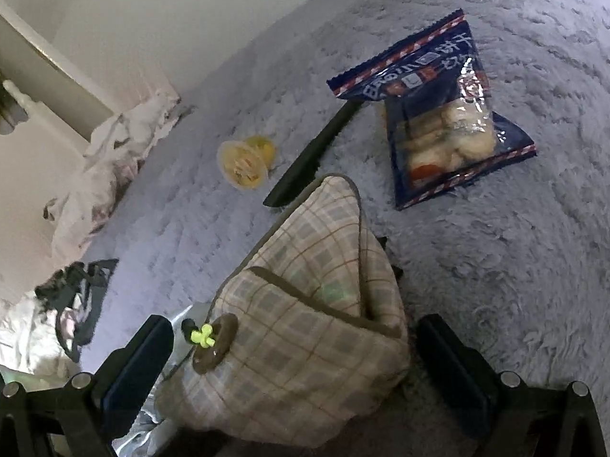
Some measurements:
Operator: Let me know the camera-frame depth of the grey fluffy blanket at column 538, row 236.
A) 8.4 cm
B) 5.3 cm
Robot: A)
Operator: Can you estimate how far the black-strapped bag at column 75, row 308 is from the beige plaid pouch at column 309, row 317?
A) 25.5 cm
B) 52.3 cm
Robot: B)
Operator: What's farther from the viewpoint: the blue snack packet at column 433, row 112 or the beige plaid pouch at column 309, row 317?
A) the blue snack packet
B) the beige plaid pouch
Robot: A)
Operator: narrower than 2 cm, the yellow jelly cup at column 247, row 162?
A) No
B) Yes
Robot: A)
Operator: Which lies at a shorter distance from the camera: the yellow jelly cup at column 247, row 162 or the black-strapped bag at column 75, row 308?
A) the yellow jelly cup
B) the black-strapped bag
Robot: A)
